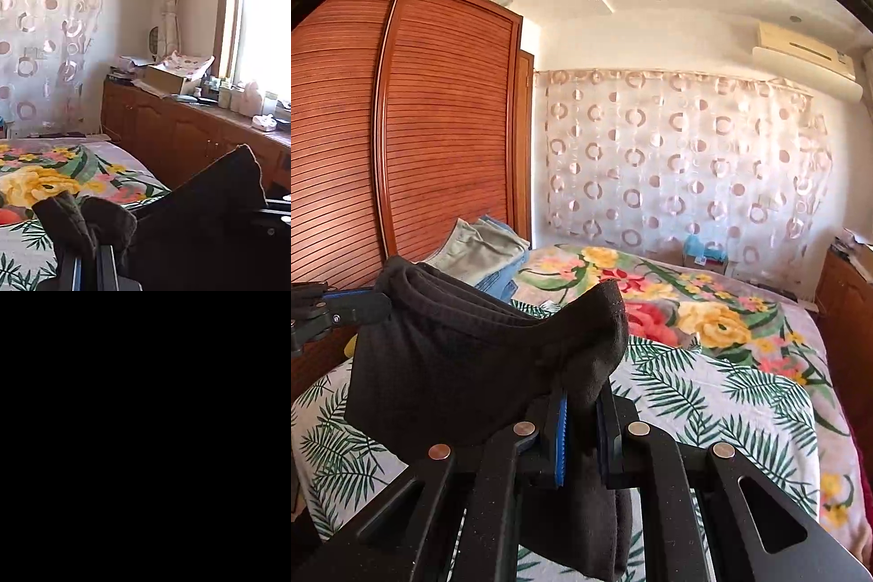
Which one is more distant from the lens: the black pants at (205, 259) or point (82, 51)? point (82, 51)
Calculate the distance from point (52, 267) to the black pants at (205, 259). (Unit: centimeters) Just the number. 24.8
How far away does point (216, 200) sit from the point where this was shot, in centimeters? Just the number. 16.8
what is the distance from camera to point (208, 29) minus the distance to point (52, 267)
(Unit: centimeters) Just the number. 174.0
Give me the range from the camera to point (75, 156). (Unit: centimeters) Just the number. 138.1
How far into the scene is point (248, 188), counting from the camera, in centimeters? Just the number. 17.5
What depth does the camera see point (20, 177) at, in centimeters? Just the number. 108.2
